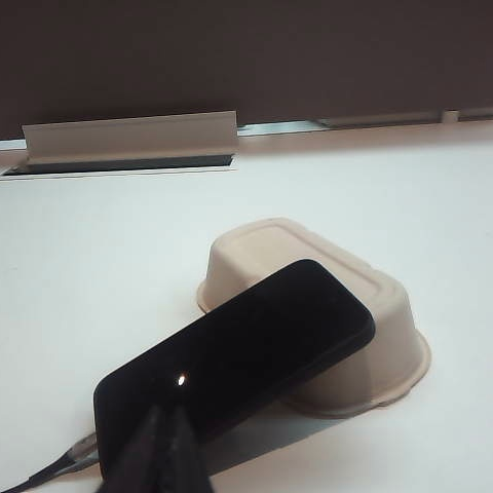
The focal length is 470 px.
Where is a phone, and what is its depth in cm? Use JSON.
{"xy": [280, 333], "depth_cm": 26.2}
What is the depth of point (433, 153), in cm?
62.1
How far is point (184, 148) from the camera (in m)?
0.760
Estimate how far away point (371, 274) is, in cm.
31.5
